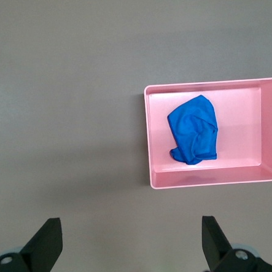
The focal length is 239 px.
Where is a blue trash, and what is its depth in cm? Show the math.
Position in the image: (193, 129)
Edge pixels: (190, 100), (195, 164)
Size in the image = √((195 − 190)² + (164 − 100)²) = 64 px
Real size ≈ 16.8 cm
Distance = focal length × real size / size in the image = 239 × 16.8 / 64 = 62.7 cm
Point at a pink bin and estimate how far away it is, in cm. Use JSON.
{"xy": [213, 179], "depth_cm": 59.2}
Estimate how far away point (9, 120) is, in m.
0.634
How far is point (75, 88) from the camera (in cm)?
62.3
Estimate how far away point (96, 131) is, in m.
0.637
